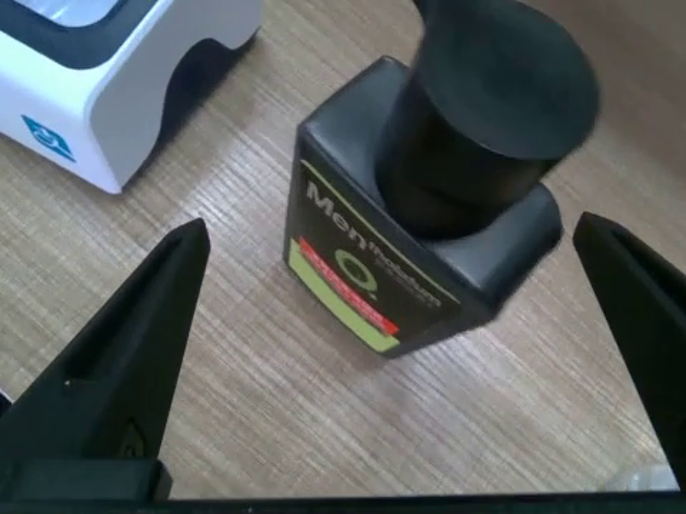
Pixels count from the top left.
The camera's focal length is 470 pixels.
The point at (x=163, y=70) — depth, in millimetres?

Maybe 177 mm.

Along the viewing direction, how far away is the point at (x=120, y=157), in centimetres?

The camera is 18.1 cm from the point at (x=120, y=157).

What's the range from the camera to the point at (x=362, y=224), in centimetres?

The depth is 11.7 cm.

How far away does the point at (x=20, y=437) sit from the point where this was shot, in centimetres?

I'd estimate 6.6 cm.

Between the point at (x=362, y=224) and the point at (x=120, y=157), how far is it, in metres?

Estimated: 0.115 m.

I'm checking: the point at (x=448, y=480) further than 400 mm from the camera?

no

